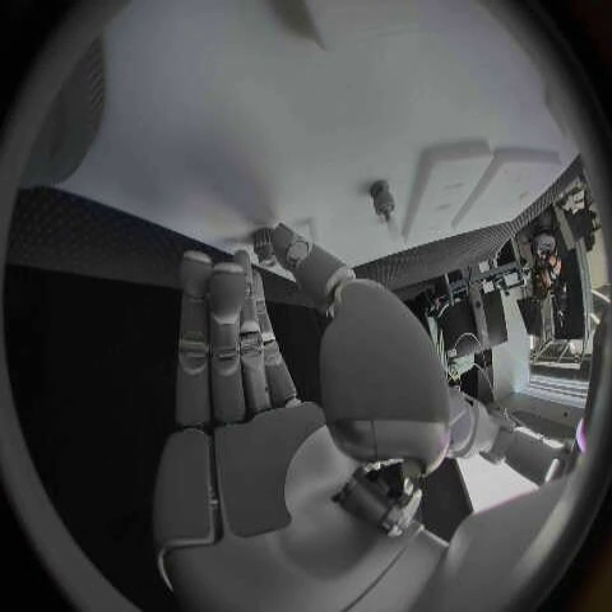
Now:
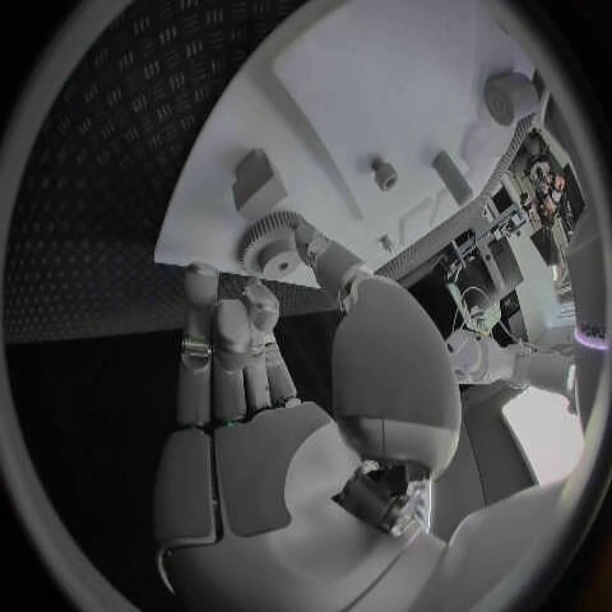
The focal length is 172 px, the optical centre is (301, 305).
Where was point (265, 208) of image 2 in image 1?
moved
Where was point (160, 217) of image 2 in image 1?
moved
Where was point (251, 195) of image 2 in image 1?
moved
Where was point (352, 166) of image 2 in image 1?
moved
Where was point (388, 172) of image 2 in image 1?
moved
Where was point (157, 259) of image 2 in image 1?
moved
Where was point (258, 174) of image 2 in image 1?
moved
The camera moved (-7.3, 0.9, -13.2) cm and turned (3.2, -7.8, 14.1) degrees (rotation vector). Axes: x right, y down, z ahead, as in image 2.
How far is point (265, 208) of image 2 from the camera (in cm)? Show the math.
Same point in image 1: it moved, so can't triangulate
Depth ≈ 7.2 cm
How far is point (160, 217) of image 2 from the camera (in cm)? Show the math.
Same point in image 1: it moved, so can't triangulate
Depth ≈ 7.4 cm
